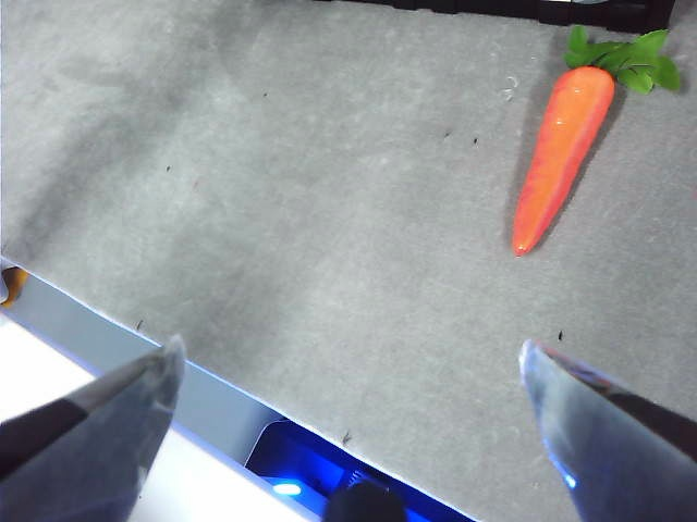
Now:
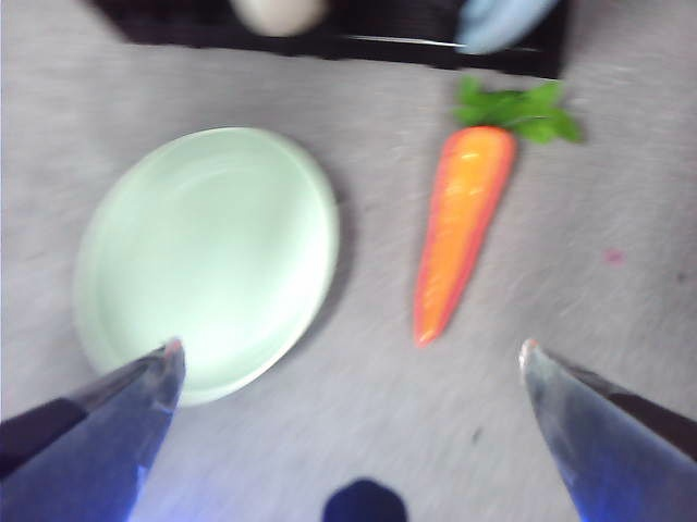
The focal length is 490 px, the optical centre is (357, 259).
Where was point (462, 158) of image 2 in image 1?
[570, 92]
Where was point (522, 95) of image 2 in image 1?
[628, 43]
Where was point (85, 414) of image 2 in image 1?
on the gripper
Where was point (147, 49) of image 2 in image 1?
[277, 0]
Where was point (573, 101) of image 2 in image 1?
[675, 57]
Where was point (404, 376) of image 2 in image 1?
[497, 284]
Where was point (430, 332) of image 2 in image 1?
[527, 244]
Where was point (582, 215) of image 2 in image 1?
[676, 155]
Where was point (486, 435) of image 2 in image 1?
[570, 337]
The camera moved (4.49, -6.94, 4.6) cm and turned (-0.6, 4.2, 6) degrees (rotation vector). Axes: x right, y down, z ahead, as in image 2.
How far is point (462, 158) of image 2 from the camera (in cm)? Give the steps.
Match in image 1: (570, 92)
Lens distortion: small
Corrected for the turn = (570, 92) rotated by (0.6, -4.2, -6) degrees = (511, 72)
Shift in y = 72 - 158 = -86 px
Pixels from centre = 72 - 259 = -187 px
Depth = (focal length × move down - pixels from centre × move ahead) / shift = (490 × (-6.94) - (-187) × 4.6) / (-86) = (-3400.6 - (-860.2)) / (-86) = -2540.4 / (-86) = 29.5 cm
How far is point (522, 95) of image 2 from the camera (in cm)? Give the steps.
Match in image 1: (628, 43)
Lens distortion: small
Corrected for the turn = (628, 43) rotated by (0.6, -4.2, -6) degrees = (561, 20)
Shift in y = 20 - 95 = -75 px
Pixels from centre = 20 - 259 = -239 px
Depth = (focal length × move down - pixels from centre × move ahead) / shift = (490 × (-6.94) - (-239) × 4.6) / (-75) = (-3400.6 - (-1099.4)) / (-75) = -2301.2 / (-75) = 30.7 cm
